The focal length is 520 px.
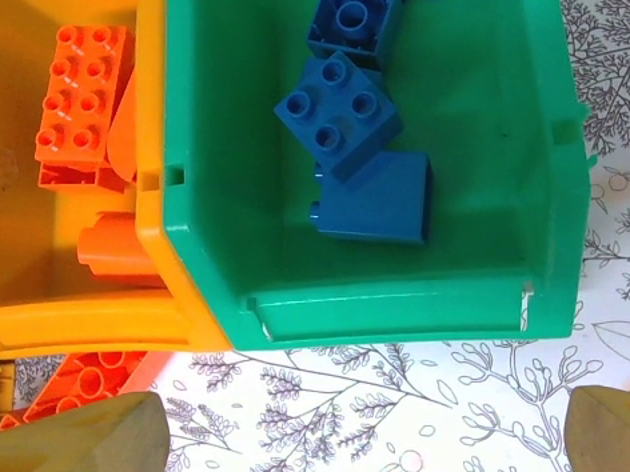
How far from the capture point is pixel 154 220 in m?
0.16

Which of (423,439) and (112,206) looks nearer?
(423,439)

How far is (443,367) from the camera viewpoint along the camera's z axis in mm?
206

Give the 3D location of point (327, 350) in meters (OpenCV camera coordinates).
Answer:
(0.006, 0.048, 0.222)

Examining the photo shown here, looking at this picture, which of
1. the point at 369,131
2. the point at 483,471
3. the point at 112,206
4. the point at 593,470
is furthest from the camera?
the point at 112,206

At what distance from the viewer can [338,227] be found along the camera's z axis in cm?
18.9

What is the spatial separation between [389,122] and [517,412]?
0.12 m

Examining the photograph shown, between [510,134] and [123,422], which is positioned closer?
[123,422]

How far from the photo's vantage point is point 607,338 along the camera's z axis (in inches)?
7.42

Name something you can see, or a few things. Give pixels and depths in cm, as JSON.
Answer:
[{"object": "green bin", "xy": [236, 163], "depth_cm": 18.5}, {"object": "orange-yellow bin", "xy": [10, 68], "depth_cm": 24.5}]

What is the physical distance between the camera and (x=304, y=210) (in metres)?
0.23

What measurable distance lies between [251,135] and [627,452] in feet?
0.53

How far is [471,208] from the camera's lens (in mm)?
207

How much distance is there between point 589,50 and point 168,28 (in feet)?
0.54

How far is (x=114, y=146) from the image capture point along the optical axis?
22.4 centimetres

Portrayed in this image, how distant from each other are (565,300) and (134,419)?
4.94 inches

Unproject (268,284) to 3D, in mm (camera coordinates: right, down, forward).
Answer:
(-16, 18, 194)

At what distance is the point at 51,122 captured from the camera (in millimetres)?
230
